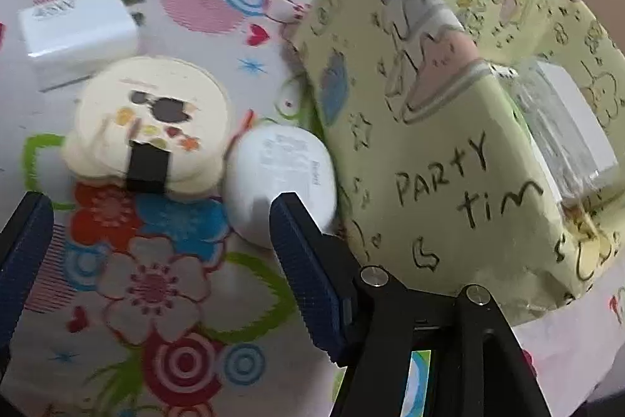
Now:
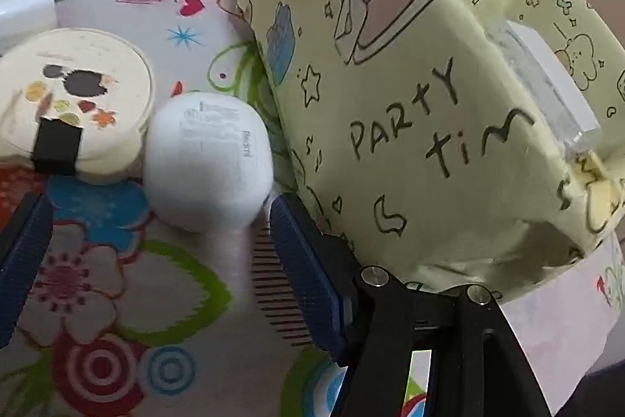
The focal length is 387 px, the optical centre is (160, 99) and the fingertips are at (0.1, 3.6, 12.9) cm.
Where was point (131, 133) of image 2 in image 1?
[213, 157]
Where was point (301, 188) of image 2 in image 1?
[347, 220]
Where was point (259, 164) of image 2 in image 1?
[325, 192]
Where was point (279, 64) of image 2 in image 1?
[332, 106]
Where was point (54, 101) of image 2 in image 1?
[142, 126]
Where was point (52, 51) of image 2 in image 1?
[136, 78]
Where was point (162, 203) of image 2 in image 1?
[241, 221]
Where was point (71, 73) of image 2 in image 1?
[157, 100]
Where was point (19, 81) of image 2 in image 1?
[108, 105]
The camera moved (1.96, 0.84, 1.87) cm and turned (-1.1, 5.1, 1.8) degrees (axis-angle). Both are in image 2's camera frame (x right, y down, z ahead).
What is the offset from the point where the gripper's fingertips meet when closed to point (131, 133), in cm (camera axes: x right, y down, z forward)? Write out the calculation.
In image 1: (213, 157)
Lens distortion: small
Without the rotation = (213, 157) rotated by (1.1, -5.1, -1.8) degrees = (180, 148)
Shift in x = 180 - 131 = 49 px
Pixels from centre = 180 - 160 = 20 px
Depth = (focal length · move right - pixels from centre · move ahead) / shift = (387 · 1.96 - 20 · 1.87) / 49 = (758.52 - 37.4) / 49 = 721.12 / 49 = 14.7 cm
Right of the camera = (x - centre x) · depth / focal length = (131 - 160) · 14.7 / 387 = -1.1 cm
Down from the camera = (y - centre y) · depth / focal length = (133 - 99) · 14.7 / 387 = 1.3 cm
From the fingertips = (right, down, depth) - fingertips = (-1.1, 1.3, 14.7) - (0.1, 3.6, 12.9) = (-1.2, -2.3, 1.8) cm
Would closing now pinch that exact spot? no
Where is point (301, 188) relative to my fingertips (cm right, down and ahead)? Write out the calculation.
In image 1: (347, 220)
Lens distortion: too large to triangulate
Depth by eye ≈ 12.5 cm
Right of the camera ≈ 4.9 cm
Down from the camera ≈ 3.1 cm
From the fingertips = (right, down, depth) - fingertips = (4.9, 3.1, 12.5) - (0.1, 3.6, 12.9) = (4.8, -0.5, -0.4) cm
Would closing now pinch that exact spot? maybe
